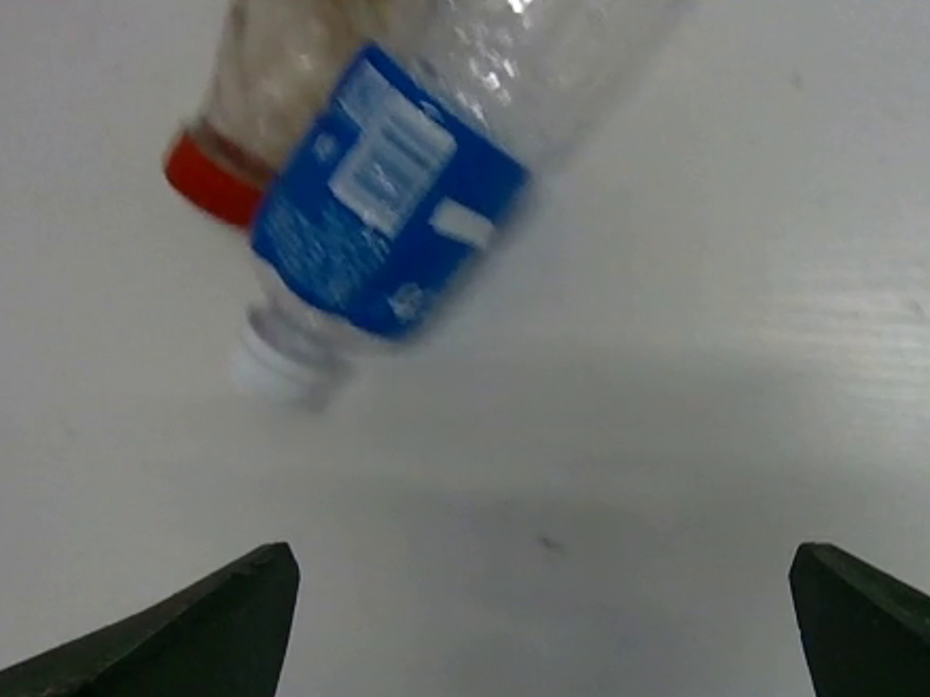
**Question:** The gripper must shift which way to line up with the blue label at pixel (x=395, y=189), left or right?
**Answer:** left

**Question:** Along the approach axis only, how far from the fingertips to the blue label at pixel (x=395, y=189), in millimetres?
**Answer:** 123 millimetres

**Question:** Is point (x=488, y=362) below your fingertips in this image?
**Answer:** no

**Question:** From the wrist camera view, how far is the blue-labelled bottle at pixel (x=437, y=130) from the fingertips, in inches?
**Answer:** 5 inches

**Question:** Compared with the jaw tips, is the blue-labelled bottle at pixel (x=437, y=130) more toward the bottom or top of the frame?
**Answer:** top

